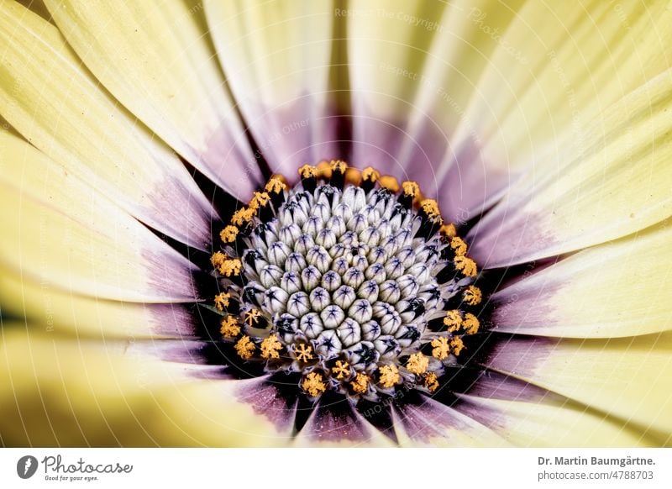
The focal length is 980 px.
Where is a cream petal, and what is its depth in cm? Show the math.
Position in the image: (551, 425)
Endpoints: (457, 408), (658, 442)
Size in the image = √((658 − 457)² + (442 − 408)²) = 204 px
True size ≈ 1.1 cm
Distance from the camera = focal length × true size ÷ size in the image = 980 × 1.1 ÷ 204 = 5.3 cm
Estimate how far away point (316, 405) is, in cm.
5.1
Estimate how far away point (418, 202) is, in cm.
5.8
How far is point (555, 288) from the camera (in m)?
0.06
